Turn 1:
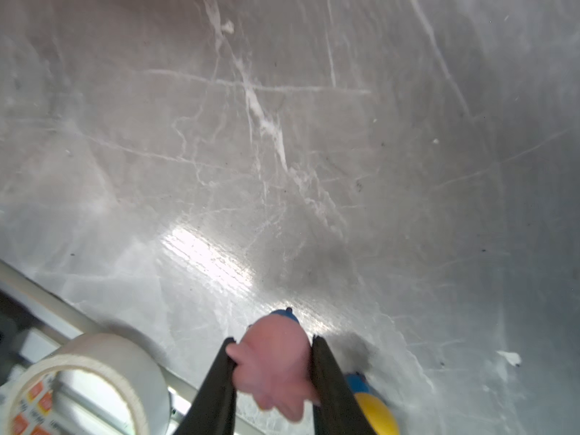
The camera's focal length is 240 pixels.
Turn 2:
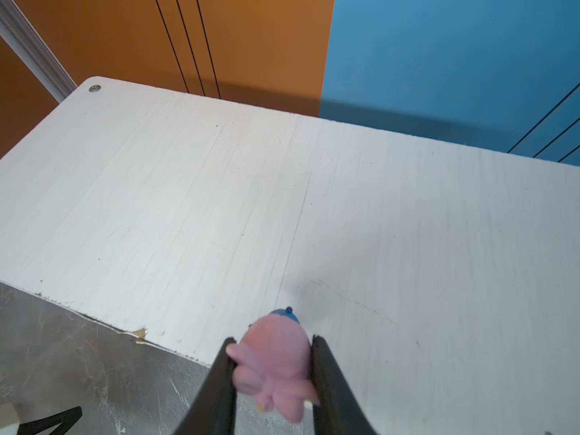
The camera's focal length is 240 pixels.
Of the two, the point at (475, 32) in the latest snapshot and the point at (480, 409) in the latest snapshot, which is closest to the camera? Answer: the point at (480, 409) in the latest snapshot
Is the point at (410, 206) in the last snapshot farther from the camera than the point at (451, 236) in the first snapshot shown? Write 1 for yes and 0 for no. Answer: 1
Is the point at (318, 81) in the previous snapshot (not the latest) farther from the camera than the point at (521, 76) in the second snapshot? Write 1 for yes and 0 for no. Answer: 0
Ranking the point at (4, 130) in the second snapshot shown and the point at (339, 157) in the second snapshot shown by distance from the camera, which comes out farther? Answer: the point at (4, 130) in the second snapshot shown
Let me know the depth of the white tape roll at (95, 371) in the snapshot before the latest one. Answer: 13.4 cm
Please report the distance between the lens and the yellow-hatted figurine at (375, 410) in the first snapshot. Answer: 12.6 cm
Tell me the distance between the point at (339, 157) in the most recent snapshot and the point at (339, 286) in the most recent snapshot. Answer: 9.9 cm
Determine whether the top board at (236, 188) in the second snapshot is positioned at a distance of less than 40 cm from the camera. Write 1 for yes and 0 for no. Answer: 1
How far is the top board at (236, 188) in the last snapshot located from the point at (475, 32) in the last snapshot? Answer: 34.8 cm
